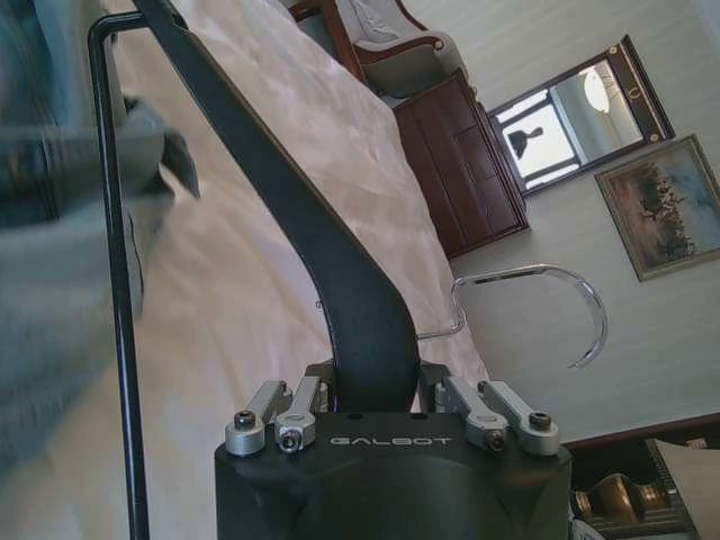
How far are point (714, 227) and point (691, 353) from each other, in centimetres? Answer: 84.4 cm
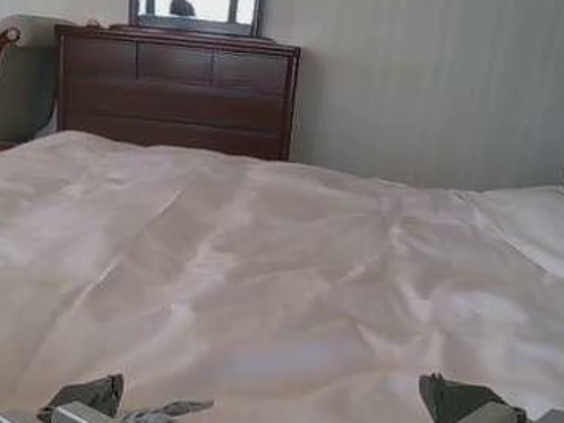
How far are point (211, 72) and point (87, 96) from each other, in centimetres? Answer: 62.5 cm
